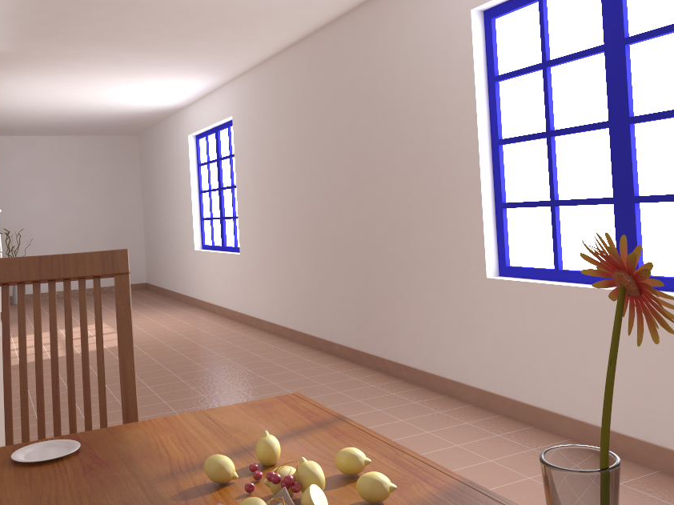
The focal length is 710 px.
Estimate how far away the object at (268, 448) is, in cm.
109.0
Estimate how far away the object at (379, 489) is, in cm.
92.5
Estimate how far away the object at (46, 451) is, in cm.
119.5
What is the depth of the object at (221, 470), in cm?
102.2
